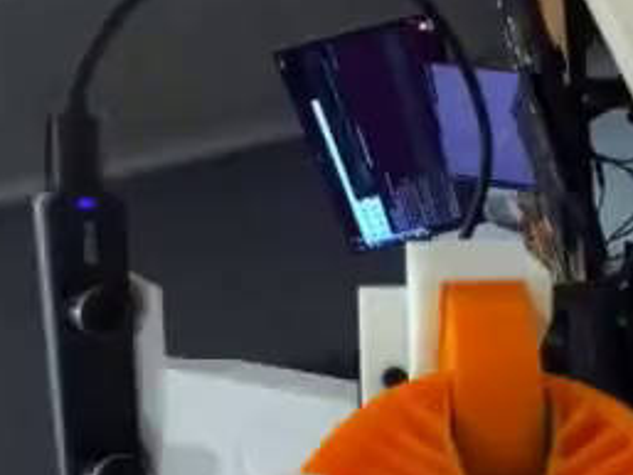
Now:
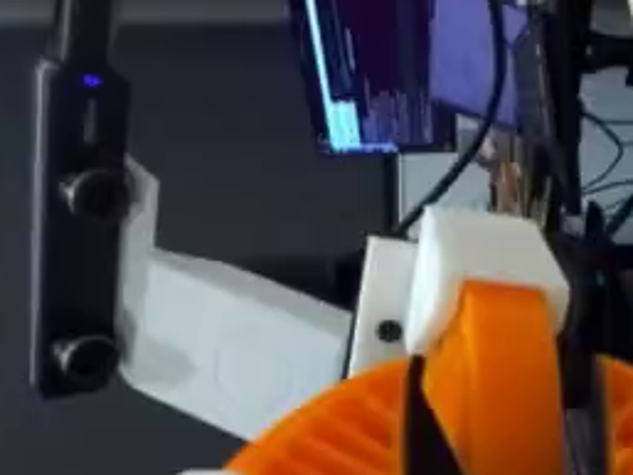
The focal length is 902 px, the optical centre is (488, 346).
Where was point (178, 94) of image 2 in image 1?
[213, 223]
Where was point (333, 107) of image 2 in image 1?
[359, 204]
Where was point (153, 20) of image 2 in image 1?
[179, 159]
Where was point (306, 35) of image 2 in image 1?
[320, 142]
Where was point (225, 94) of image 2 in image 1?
[257, 213]
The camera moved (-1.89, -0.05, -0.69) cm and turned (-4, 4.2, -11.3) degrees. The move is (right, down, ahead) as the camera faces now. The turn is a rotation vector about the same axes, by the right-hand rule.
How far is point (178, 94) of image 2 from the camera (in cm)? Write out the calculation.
In image 1: (213, 223)
Lens distortion: small
Corrected for the turn = (213, 223) rotated by (4, -4.2, 11.3) degrees = (172, 94)
Shift in x = 172 - 178 = -6 px, too small to triangulate
Depth by eye ≈ 343.9 cm
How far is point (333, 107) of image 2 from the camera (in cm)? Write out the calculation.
In image 1: (359, 204)
Lens distortion: small
Corrected for the turn = (359, 204) rotated by (4, -4.2, 11.3) degrees = (326, 107)
Shift in x = 326 - 333 = -7 px, too small to triangulate
Depth by eye ≈ 240.2 cm
